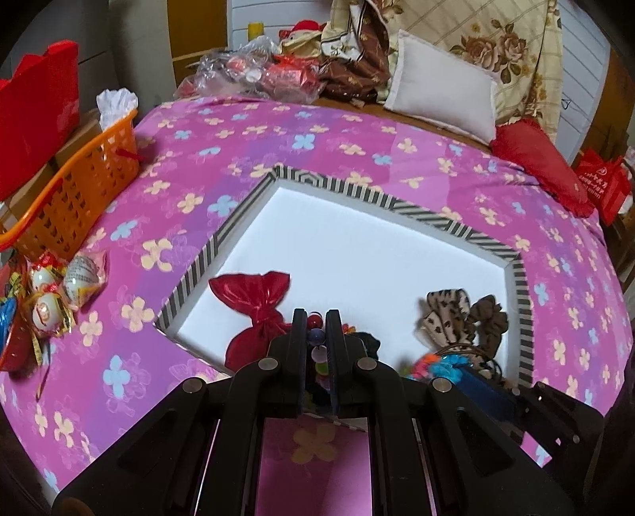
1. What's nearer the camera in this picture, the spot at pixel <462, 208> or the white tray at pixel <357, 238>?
the white tray at pixel <357, 238>
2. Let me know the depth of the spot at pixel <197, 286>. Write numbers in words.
twenty-one centimetres
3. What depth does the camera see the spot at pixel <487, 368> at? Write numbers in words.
sixteen centimetres
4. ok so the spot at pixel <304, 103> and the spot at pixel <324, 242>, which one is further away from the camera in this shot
the spot at pixel <304, 103>
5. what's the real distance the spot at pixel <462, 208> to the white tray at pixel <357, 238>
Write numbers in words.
twenty centimetres
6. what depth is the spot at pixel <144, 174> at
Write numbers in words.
thirty-four centimetres
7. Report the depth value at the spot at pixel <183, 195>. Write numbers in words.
thirty-one centimetres
